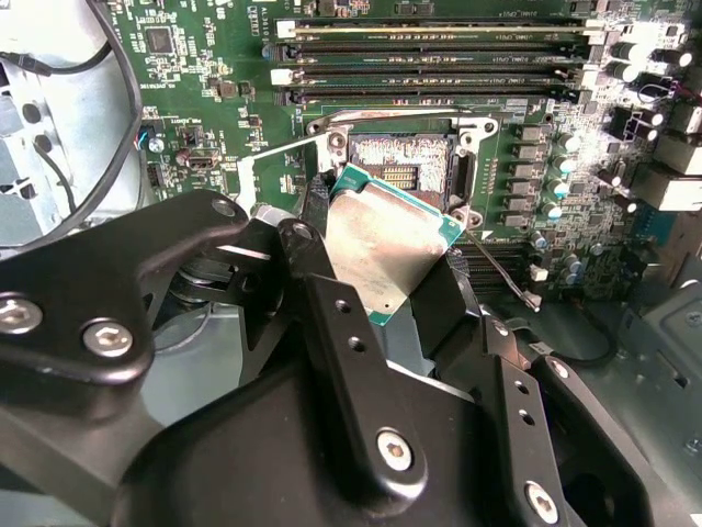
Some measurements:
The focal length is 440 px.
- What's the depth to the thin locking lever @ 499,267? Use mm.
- 265 mm from the camera.
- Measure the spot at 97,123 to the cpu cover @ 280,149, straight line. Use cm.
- I'd say 10.4 cm.
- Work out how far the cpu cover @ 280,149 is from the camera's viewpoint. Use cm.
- 23.6 cm.
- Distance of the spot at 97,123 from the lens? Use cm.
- Around 23.9 cm.
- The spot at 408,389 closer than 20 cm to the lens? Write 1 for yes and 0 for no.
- 1
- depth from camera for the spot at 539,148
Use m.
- It's 0.241 m away.
